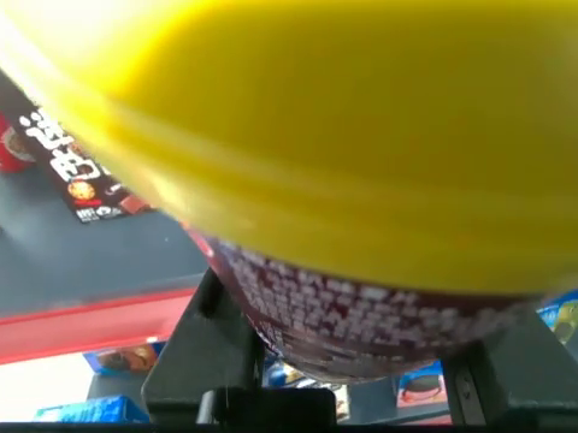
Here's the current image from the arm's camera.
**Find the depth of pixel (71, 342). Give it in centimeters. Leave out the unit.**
31.0

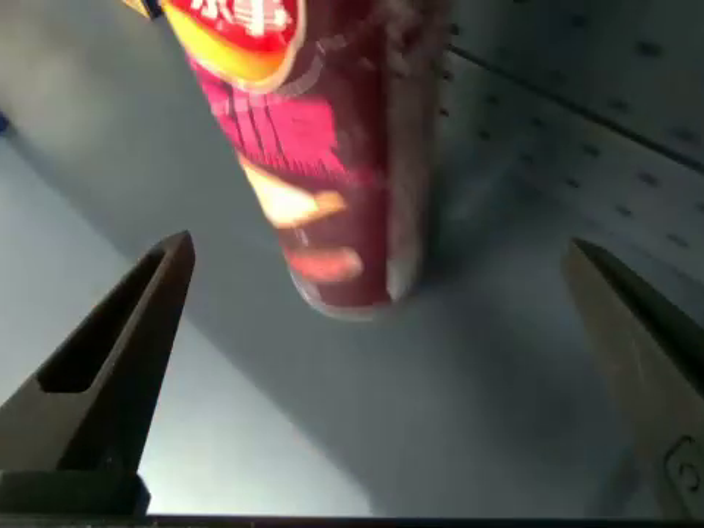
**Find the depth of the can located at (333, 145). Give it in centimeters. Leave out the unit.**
14.6

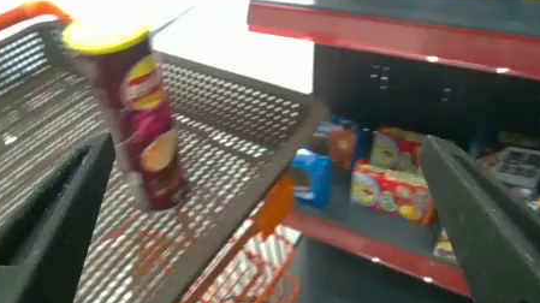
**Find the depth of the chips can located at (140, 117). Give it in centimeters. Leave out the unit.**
31.8

